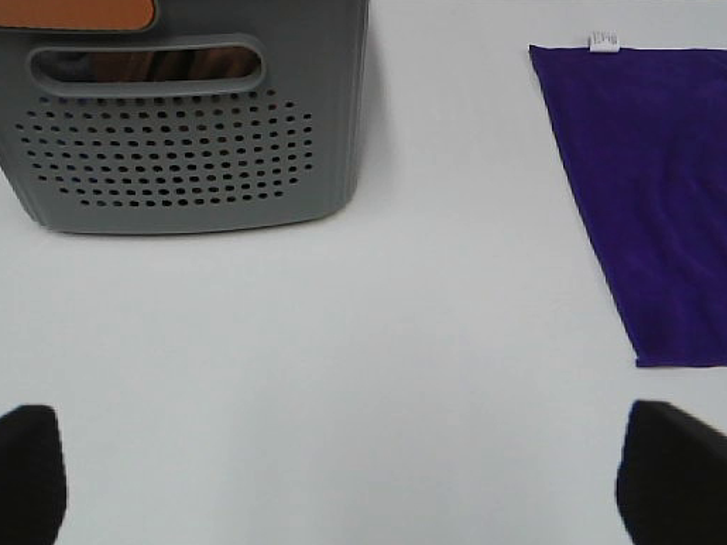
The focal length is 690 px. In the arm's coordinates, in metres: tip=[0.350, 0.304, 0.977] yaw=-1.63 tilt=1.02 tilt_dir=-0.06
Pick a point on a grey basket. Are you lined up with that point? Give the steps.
Grey basket: at (192, 147)
Where the gripper would land if it went straight down: below the image
Error right in the image ≈ -0.084 m
Error up in the image ≈ 0.261 m
Image right, in the arm's axes = (cos(yaw), sin(yaw)) = (cos(-1.63), sin(-1.63)) = (-0.059, -0.998)
Image up, in the arm's axes = (-sin(yaw), cos(yaw)) = (0.998, -0.059)
Move = error right * image right + error up * image up = -0.084 * (-0.059, -0.998) + 0.261 * (0.998, -0.059) = (0.265, 0.068) m
Target = tip + move = (0.350, 0.304) + (0.265, 0.068) = (0.615, 0.372) m
Length of the move = sqrt(0.265^2 + 0.068^2) = 0.274 m
Lined up (within 0.02 m)? 0.274 >= 0.02, so no
